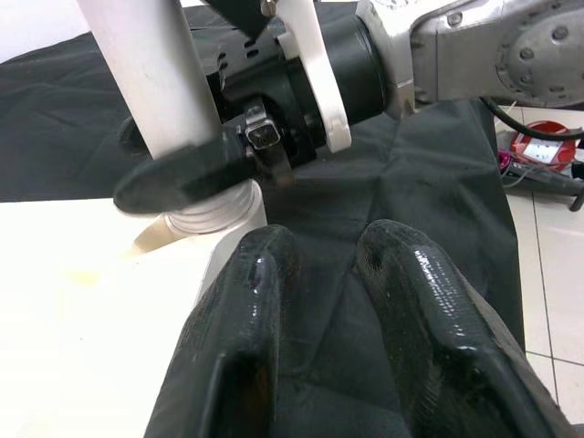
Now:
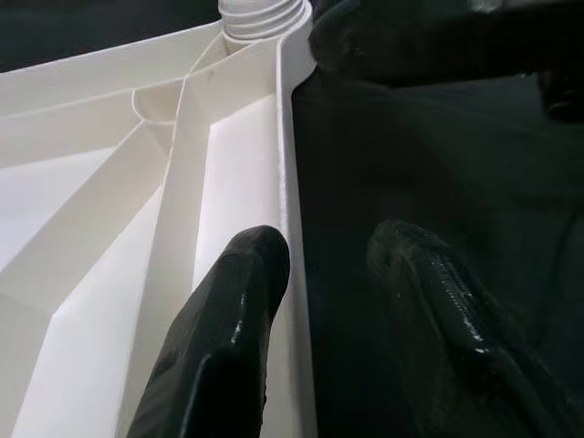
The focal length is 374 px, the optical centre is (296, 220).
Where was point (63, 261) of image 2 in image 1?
out of view
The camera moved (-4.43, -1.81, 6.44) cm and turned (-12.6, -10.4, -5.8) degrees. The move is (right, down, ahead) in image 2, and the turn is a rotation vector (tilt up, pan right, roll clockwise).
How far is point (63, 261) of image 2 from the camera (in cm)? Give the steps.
In image 1: out of view, so can't triangulate
Depth ~ 17.5 cm
